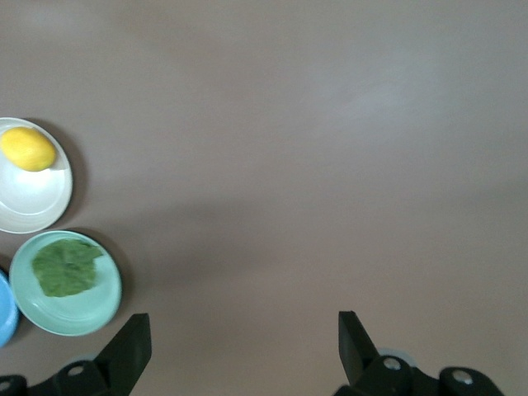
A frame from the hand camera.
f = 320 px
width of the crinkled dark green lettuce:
0.120m.
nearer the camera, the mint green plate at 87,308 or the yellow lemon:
The yellow lemon.
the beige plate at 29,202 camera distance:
0.554m.
